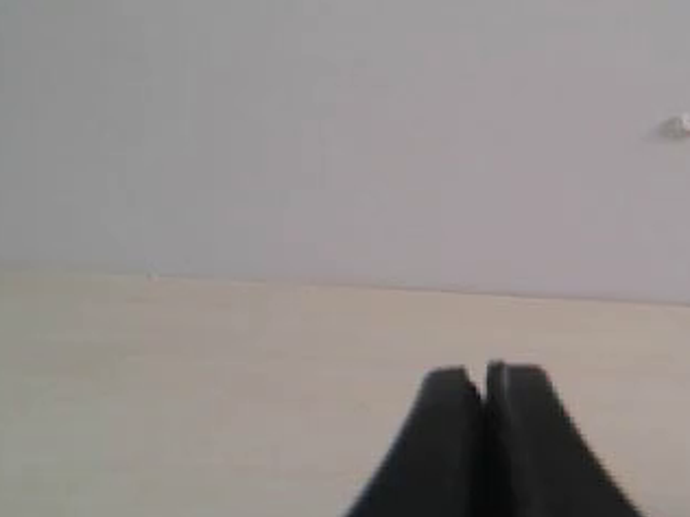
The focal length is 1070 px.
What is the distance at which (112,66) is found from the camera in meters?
0.654

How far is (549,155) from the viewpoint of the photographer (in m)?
0.654

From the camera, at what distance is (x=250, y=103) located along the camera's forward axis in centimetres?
65.7

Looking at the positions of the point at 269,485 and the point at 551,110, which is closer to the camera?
the point at 269,485

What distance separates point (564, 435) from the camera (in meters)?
0.099

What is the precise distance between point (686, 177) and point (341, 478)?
0.289 metres

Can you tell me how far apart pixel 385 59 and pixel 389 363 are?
0.179m

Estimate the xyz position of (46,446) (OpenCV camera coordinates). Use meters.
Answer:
(-0.143, 0.090, 0.558)

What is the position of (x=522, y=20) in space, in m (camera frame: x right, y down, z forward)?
(0.103, -0.139, 0.611)

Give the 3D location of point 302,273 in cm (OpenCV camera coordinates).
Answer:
(-2.7, 1.0, 71.7)

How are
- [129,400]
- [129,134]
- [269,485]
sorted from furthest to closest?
[129,134] → [129,400] → [269,485]

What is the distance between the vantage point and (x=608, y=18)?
0.604m

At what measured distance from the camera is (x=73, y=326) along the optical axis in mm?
672

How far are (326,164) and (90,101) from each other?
146 millimetres

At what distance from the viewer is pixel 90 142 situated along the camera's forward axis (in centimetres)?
68.2

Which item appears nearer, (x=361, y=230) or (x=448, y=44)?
(x=448, y=44)

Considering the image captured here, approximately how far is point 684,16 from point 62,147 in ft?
1.265

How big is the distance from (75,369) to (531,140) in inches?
11.55

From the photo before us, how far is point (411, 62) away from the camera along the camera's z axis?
2.071 ft

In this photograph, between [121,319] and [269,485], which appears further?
[121,319]

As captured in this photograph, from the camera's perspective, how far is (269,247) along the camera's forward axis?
2.324 ft

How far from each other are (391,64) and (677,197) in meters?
0.200

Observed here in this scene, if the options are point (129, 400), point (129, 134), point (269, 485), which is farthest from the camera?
point (129, 134)
